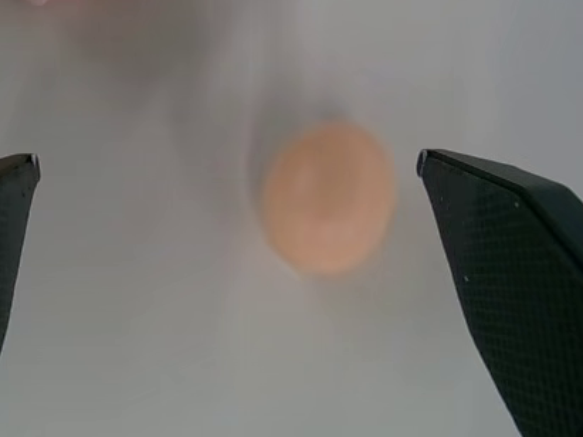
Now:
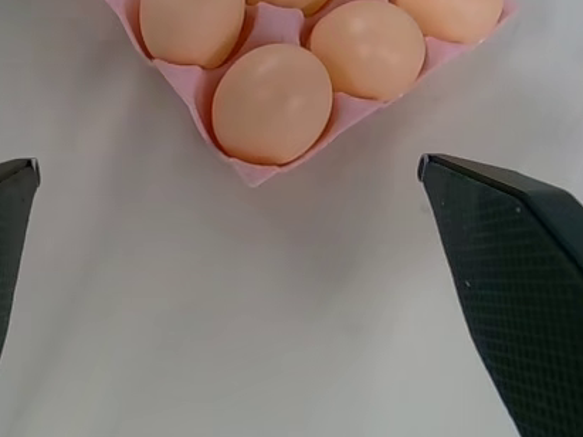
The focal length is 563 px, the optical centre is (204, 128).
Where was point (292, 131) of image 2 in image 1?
out of view
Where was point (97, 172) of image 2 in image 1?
out of view
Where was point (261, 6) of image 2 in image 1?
out of view
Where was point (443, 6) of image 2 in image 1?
out of view
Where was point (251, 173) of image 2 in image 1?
out of view
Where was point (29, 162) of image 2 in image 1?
on the gripper
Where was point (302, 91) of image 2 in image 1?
out of view
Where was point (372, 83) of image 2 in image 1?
out of view
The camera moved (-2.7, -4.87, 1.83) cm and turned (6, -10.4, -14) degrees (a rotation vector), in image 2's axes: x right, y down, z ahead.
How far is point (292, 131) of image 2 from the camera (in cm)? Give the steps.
Same point in image 1: out of view, so can't triangulate
Depth ≈ 18.5 cm
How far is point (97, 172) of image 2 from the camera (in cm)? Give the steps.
Same point in image 1: out of view, so can't triangulate
Depth ≈ 21.2 cm
